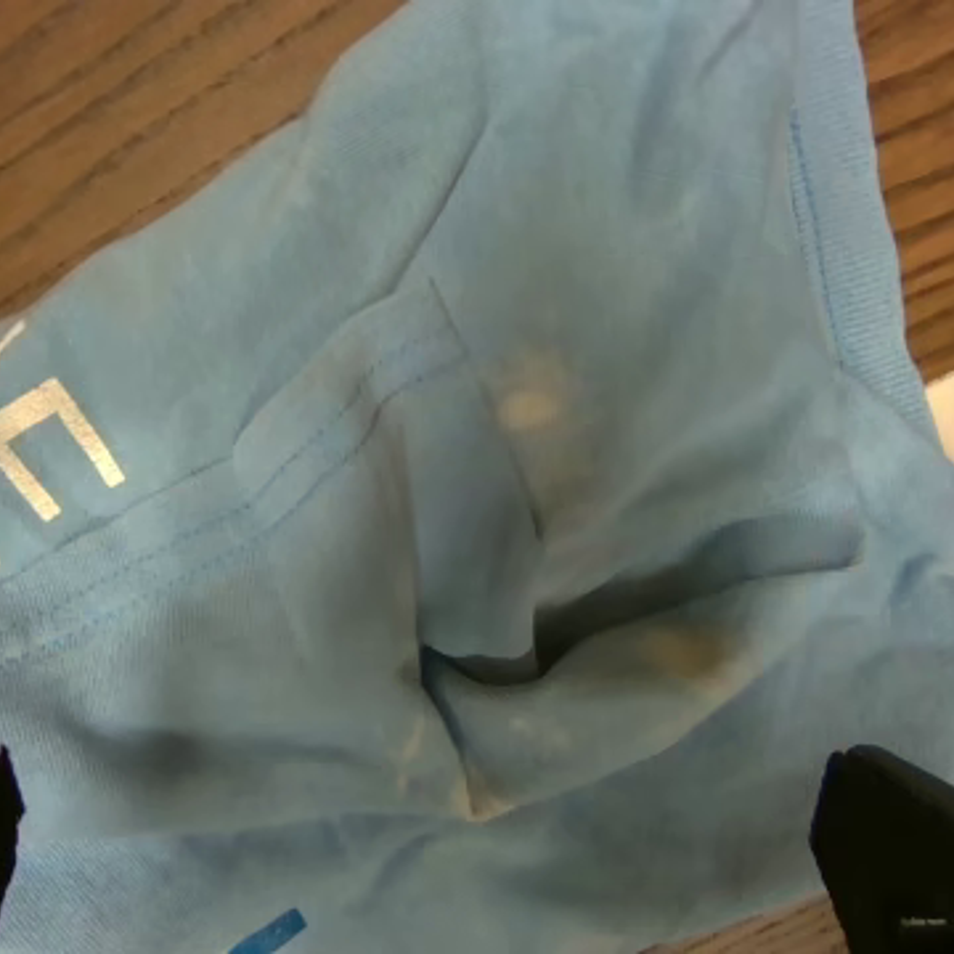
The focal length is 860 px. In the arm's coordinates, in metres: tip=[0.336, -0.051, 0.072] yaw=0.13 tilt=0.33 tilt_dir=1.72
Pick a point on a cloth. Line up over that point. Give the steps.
Cloth: pixel (427, 531)
Spot straight below the gripper: (419, 633)
Offset right in the picture: about 0.001 m
Offset up in the picture: about 0.018 m
Picture right, in the arm's axes = (cos(yaw), sin(yaw)) = (cos(0.13), sin(0.13)) = (0.992, 0.130)
Picture up, in the arm's axes = (-sin(yaw), cos(yaw)) = (-0.130, 0.992)
Move = offset right * picture right + offset up * picture up = 0.001 * (0.992, 0.130) + 0.018 * (-0.130, 0.992) = (-0.001, 0.018) m
Target = tip + move = (0.336, -0.051) + (-0.001, 0.018) = (0.335, -0.033) m
Length of the move = sqrt((-0.001)^2 + 0.018^2) = 0.018 m
Lined up already (within 0.02 m)? 0.018 < 0.02, so yes
